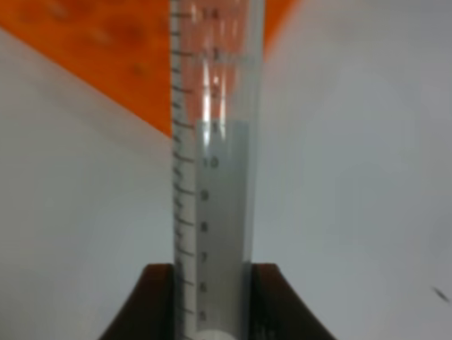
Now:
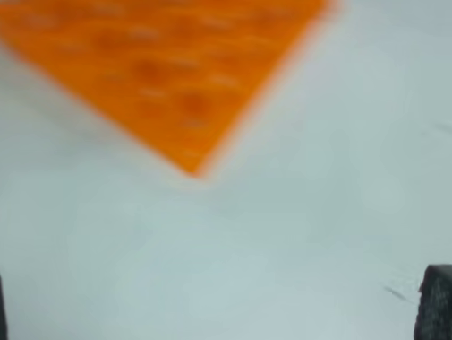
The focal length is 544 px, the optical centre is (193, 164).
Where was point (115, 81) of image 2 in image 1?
[102, 44]
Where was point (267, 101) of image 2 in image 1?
[276, 67]
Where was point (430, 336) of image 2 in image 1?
on the gripper
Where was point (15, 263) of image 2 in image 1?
[5, 243]
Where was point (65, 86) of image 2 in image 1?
[59, 57]
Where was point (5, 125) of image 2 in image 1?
out of view
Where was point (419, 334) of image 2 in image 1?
on the gripper
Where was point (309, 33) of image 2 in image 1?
out of view
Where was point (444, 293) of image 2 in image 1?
on the gripper
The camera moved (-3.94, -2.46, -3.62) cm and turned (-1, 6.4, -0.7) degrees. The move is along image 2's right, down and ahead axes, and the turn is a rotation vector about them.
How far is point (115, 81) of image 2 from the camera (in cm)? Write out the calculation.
Match in image 1: (102, 44)
Lens distortion: small
Without the rotation = (102, 44) rotated by (1, -6.4, 0.7) degrees = (39, 29)
Parallax in x = 39 - 115 = -76 px
Pixels from centre = 39 - 193 = -154 px
Depth = (focal length × move right - pixels from centre × move ahead) / parallax = (544 × (-3.94) - (-154) × (-3.62)) / (-76) = (-2143.36 - 557.48) / (-76) = -2700.84 / (-76) = 35.5 cm
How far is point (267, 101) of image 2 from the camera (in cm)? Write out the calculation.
Match in image 1: (276, 67)
Lens distortion: small
Without the rotation = (276, 67) rotated by (1, -6.4, 0.7) degrees = (216, 59)
Parallax in x = 216 - 267 = -51 px
Pixels from centre = 216 - 193 = 23 px
Depth = (focal length × move right - pixels from centre × move ahead) / parallax = (544 × (-3.94) - 23 × (-3.62)) / (-51) = (-2143.36 - (-83.26)) / (-51) = -2060.1 / (-51) = 40.4 cm
